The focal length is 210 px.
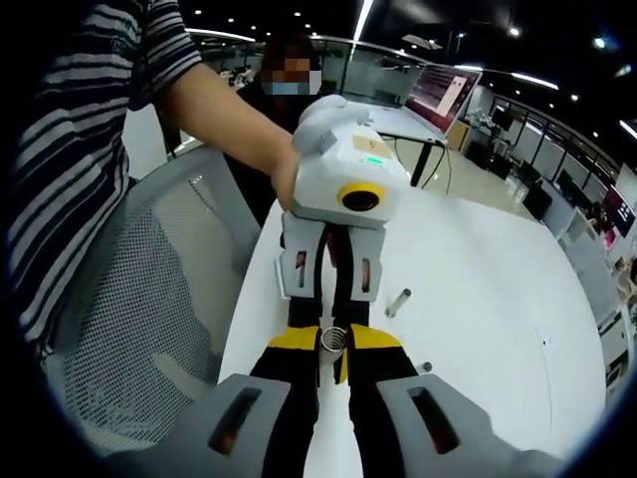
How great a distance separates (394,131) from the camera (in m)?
0.47

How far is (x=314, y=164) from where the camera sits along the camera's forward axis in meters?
0.12

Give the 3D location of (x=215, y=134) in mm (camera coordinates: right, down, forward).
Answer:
(-122, -111, 188)

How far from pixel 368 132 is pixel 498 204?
3.57 meters

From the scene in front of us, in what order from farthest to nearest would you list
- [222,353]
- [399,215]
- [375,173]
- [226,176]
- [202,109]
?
[399,215]
[226,176]
[222,353]
[202,109]
[375,173]

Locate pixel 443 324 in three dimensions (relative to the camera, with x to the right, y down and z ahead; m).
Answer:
(0.177, 0.133, 0.264)

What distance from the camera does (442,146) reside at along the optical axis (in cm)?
47.7

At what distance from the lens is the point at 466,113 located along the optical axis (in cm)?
355.2

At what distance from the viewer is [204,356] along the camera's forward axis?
20.0cm

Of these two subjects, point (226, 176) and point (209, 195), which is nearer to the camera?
point (209, 195)

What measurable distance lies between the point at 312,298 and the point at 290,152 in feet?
0.43

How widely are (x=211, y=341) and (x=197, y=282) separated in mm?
79

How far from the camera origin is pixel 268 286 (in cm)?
28.1

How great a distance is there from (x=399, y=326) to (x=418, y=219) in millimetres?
272

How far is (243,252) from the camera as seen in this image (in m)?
0.32

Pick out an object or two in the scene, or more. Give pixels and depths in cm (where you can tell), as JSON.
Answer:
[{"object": "mesh chair", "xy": [150, 300]}, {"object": "spring", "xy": [333, 340], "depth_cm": 11.8}]

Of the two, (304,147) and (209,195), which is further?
(209,195)

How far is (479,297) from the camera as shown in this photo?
1.002 ft
